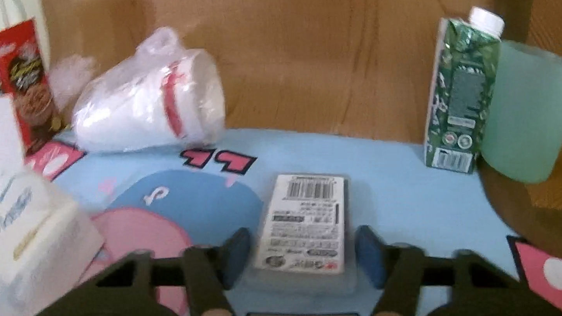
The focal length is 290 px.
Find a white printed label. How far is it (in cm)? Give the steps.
Position in the image: (304, 226)
Edges: (265, 221), (344, 226)
Span in the image = √((344 − 265)² + (226 − 221)²) = 79 px
Real span ≈ 4.6 cm
Distance from the camera = focal length × real span / span in the image = 290 × 4.6 / 79 = 16.9 cm
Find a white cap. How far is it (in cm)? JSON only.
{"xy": [486, 22], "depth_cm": 16.3}
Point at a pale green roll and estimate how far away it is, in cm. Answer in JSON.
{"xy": [535, 117], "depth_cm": 16.8}
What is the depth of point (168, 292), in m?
0.13
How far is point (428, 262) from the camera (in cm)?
8.2
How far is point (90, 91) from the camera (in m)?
0.24
